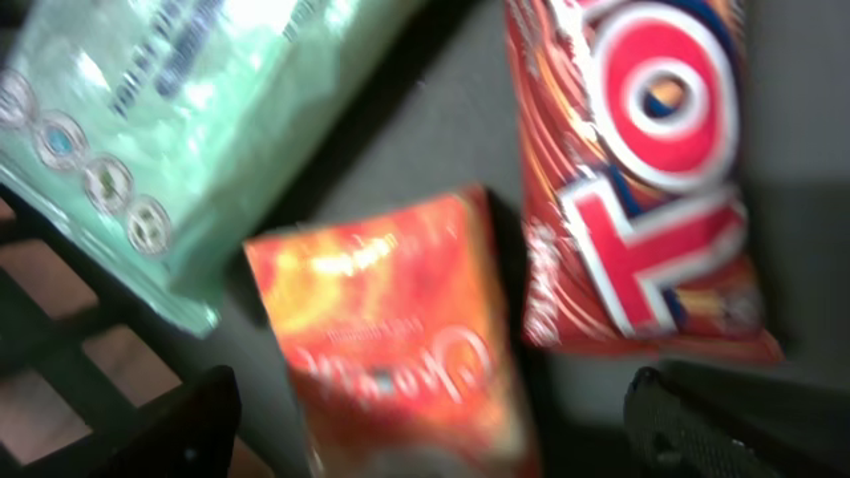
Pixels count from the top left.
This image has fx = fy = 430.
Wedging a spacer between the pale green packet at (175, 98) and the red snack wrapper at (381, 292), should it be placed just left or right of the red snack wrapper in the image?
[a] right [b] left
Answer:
[b] left
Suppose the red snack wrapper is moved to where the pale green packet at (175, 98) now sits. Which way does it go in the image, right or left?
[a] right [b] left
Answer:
[b] left
